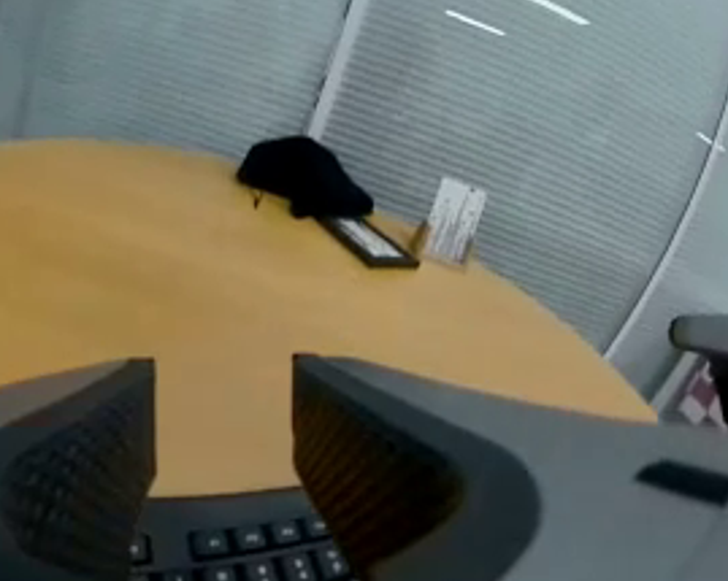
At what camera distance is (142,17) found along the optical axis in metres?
0.730

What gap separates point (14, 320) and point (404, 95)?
92.3cm

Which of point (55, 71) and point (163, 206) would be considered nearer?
point (163, 206)

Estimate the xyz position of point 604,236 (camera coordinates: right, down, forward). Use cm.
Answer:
(70.7, -12.3, 119.9)

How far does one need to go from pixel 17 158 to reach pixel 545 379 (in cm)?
78.3

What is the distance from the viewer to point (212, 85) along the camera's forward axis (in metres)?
0.845

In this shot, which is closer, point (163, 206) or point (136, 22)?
point (163, 206)

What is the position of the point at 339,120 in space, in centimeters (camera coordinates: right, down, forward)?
(-4.4, -40.4, 93.3)

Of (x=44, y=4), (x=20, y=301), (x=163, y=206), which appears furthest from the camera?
(x=44, y=4)

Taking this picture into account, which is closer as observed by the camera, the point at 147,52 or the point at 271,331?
the point at 271,331

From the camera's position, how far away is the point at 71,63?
0.751 m

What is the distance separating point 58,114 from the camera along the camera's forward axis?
0.812m

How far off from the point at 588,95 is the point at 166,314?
1.132 m

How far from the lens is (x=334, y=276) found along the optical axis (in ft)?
1.805

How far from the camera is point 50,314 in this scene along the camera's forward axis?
0.261m

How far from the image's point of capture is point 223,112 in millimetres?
883

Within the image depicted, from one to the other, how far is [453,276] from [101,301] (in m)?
0.578

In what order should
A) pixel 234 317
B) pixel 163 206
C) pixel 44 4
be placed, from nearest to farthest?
1. pixel 234 317
2. pixel 163 206
3. pixel 44 4

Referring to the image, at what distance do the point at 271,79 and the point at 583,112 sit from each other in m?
0.815

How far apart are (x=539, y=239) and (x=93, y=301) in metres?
1.132

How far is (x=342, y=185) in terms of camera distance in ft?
2.545

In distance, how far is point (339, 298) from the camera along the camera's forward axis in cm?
51.1

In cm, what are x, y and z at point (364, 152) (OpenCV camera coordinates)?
(1.0, -33.3, 98.2)
